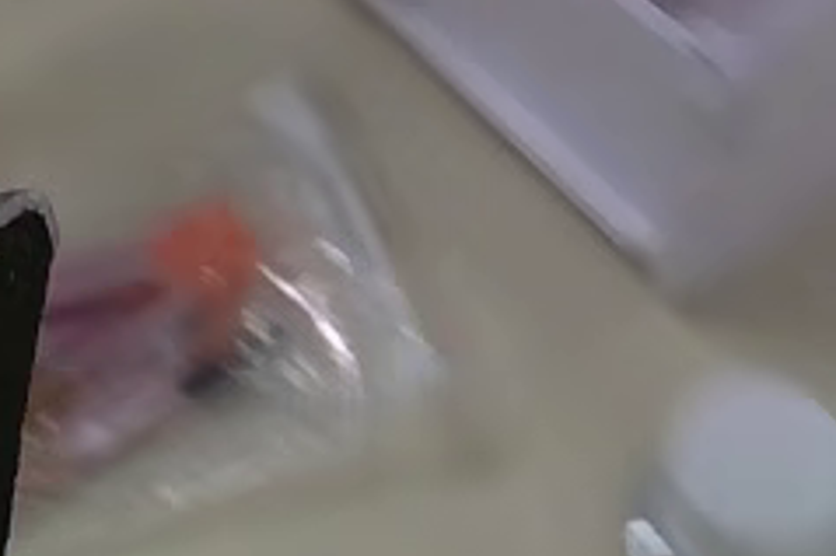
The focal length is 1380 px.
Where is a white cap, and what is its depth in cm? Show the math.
Pixel: (764, 466)
Endpoints: (713, 526), (827, 412)
Apparent size = √((827 - 713)² + (526 - 412)²) = 161 px
True size ≈ 2.0 cm
Distance from the camera = focal length × true size / apparent size = 1380 × 2.0 / 161 = 17.1 cm
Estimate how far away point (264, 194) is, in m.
0.325
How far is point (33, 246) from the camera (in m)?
0.099
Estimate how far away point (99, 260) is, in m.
0.308
